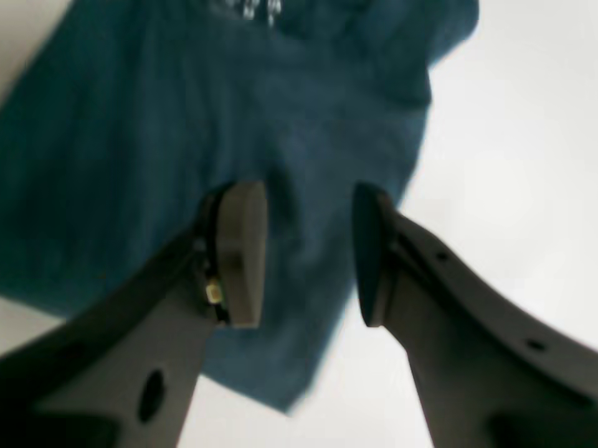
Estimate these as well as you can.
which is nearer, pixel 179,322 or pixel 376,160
pixel 179,322

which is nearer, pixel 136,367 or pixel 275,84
pixel 136,367

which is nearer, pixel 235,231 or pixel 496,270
pixel 235,231

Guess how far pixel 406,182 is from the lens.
22.0 cm

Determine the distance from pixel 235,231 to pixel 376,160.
15.5 cm

